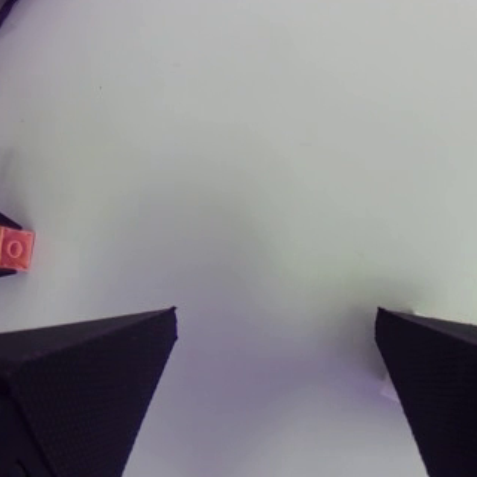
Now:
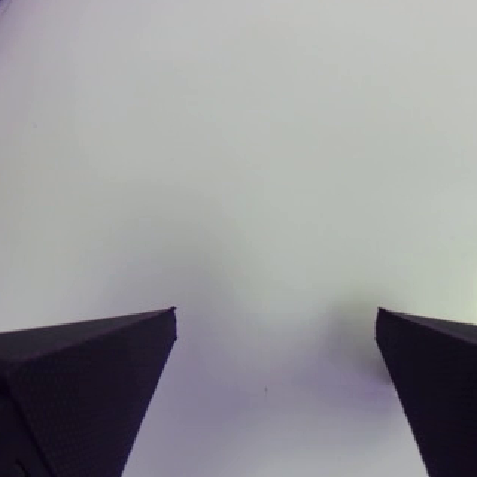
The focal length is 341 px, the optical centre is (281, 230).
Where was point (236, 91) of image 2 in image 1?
[385, 70]
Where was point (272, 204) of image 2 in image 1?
[442, 220]
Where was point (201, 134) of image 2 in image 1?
[345, 118]
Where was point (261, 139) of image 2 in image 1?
[425, 135]
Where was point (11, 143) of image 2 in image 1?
[69, 106]
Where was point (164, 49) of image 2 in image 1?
[278, 8]
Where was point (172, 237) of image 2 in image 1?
[307, 247]
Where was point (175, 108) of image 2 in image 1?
[303, 79]
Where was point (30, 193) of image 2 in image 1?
[95, 166]
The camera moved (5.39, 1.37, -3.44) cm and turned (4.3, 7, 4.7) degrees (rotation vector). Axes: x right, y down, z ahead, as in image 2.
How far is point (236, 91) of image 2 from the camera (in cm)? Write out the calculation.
In image 1: (385, 70)
Lens distortion: too large to triangulate
Depth ≈ 19.4 cm
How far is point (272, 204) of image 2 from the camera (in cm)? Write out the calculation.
In image 1: (442, 220)
Lens distortion: too large to triangulate
Depth ≈ 16.9 cm
